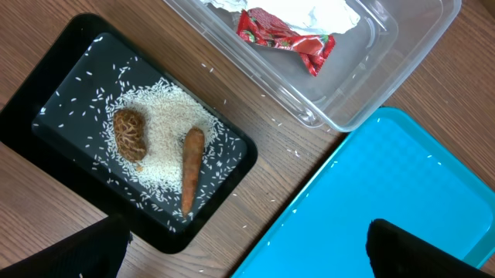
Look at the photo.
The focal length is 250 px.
Operator: How far are the fingers' ends from the black tray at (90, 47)? Give it in centimeters. Reply in plain English.
Robot: About 33.5 centimetres.
Operator: How far laterally do the gripper fingers have to travel to be aligned with the brown food chunk at (128, 119)? Give it in centimeters. Reply in plain English.
Robot: 14.8 centimetres to the left.
Operator: Distance from the jaw tips to the brown food chunk at (128, 119) along the approach axis? Give it in centimeters. Reply in plain English.
Robot: 21.7 centimetres more.
